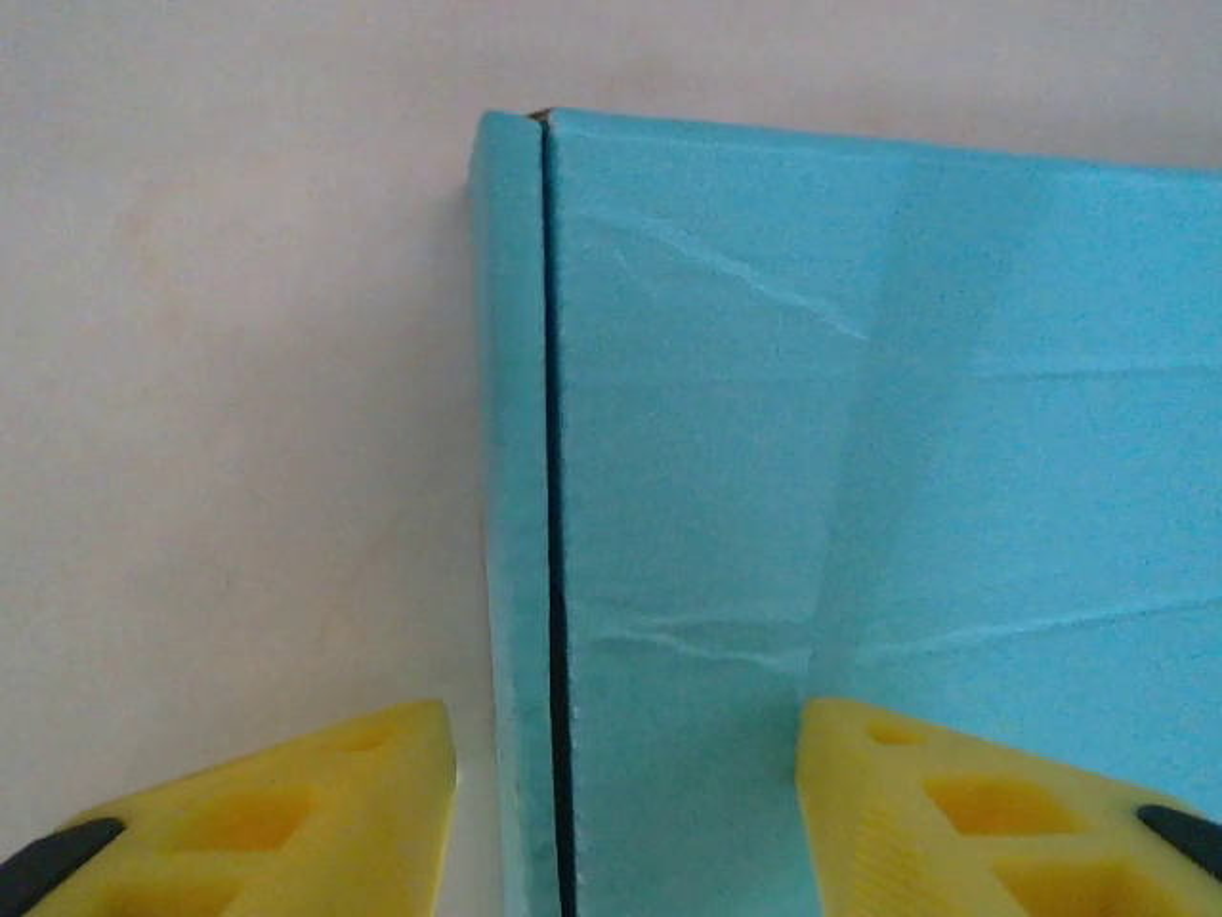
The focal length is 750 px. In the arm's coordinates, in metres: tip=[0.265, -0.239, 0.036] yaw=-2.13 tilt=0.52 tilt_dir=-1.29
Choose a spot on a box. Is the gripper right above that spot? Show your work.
Box: at (854, 415)
Spot straight below the gripper: (598, 707)
Gap right in the picture ≈ 0.043 m
Gap up in the picture ≈ 0.039 m
Picture right, in the arm's axes = (cos(yaw), sin(yaw)) = (cos(-2.13), sin(-2.13)) = (-0.531, -0.848)
Picture up, in the arm's axes = (-sin(yaw), cos(yaw)) = (0.848, -0.531)
Move = gap right × picture right + gap up × picture up = 0.043 × (-0.531, -0.848) + 0.039 × (0.848, -0.531) = (0.010, -0.057) m
Target = tip + move = (0.265, -0.239) + (0.010, -0.057) = (0.275, -0.296) m
Distance to move = √(0.010² + (-0.057)²) = 0.058 m
Lined up (within 0.02 m)? 0.058 ≥ 0.02, so no
